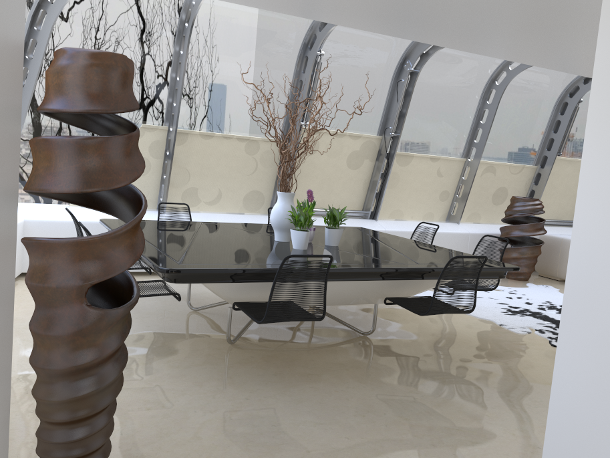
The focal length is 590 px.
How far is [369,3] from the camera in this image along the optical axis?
5.21 m

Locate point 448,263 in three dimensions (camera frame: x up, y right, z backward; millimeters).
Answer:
(-236, 995, -4129)

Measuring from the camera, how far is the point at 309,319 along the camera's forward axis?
12.5 ft

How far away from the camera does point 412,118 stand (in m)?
8.43

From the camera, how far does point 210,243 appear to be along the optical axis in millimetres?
4744

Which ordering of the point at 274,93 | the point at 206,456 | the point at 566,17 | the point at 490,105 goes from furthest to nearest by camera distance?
the point at 490,105, the point at 274,93, the point at 566,17, the point at 206,456

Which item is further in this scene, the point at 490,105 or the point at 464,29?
the point at 490,105

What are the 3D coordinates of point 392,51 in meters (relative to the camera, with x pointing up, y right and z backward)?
(2.32, 1.14, -7.72)

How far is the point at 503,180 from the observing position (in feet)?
31.5

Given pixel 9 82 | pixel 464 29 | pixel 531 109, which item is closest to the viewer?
pixel 9 82

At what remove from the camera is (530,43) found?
20.5 feet

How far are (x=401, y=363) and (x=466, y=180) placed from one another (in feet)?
17.0

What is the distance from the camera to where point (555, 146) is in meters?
9.54

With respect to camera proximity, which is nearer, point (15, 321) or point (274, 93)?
point (15, 321)

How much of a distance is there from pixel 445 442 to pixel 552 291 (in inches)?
218

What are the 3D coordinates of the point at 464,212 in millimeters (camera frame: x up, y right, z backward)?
(269, 2559, -9550)

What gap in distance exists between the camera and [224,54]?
6925 millimetres

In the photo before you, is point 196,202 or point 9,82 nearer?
point 9,82

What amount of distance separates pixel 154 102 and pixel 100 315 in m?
4.93

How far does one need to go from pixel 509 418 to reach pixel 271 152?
4.80 meters

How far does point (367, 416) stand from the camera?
11.6 ft

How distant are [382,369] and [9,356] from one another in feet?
9.90

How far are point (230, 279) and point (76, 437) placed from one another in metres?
1.56
